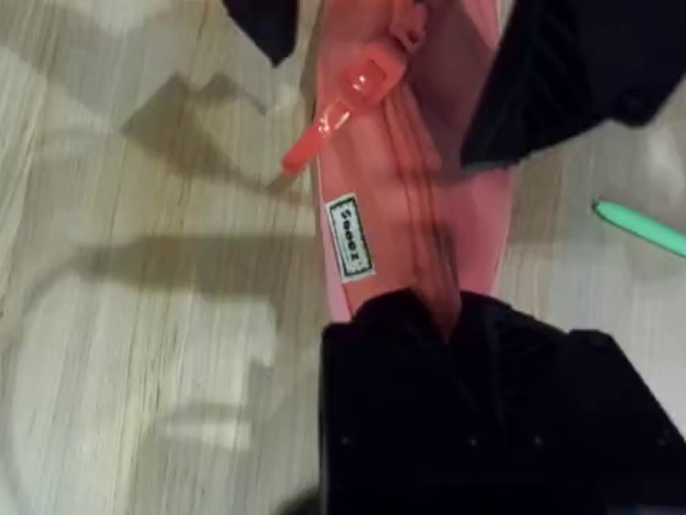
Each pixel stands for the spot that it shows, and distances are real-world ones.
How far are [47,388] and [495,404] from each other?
21.4 cm

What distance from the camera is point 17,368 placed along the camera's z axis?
9.60 inches

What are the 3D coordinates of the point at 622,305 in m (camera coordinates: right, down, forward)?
(0.147, 0.025, 0.286)

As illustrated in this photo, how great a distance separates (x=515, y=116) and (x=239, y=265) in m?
0.156

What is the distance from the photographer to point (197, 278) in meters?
0.259

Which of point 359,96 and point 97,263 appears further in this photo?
point 97,263

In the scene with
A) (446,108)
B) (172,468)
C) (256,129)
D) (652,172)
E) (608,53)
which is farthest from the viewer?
(652,172)

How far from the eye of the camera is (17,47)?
0.259 meters

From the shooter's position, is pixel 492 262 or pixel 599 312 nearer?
pixel 492 262

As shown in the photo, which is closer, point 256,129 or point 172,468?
point 172,468

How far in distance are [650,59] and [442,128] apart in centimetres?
8.4

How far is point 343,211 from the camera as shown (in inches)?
8.28

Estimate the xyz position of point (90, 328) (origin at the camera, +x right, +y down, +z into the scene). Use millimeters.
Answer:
(-125, 35, 250)

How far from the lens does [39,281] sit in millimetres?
249

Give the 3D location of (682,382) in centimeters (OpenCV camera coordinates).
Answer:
(17.8, 6.6, 28.6)

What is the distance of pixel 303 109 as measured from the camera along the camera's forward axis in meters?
0.275

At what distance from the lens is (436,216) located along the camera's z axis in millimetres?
182

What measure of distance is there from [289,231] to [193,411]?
102mm

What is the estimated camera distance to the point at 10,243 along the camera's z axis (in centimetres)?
24.9

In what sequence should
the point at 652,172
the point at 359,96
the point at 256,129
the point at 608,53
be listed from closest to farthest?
the point at 608,53 < the point at 359,96 < the point at 256,129 < the point at 652,172

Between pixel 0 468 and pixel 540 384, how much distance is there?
0.246 m

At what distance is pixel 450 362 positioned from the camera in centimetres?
15.3

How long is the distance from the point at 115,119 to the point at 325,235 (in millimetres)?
125
